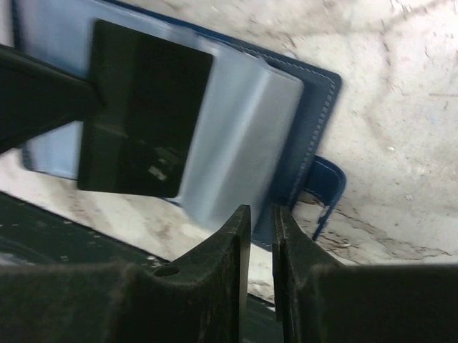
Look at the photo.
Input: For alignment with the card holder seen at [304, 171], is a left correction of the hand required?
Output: no
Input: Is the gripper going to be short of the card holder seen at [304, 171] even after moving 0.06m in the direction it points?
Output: no
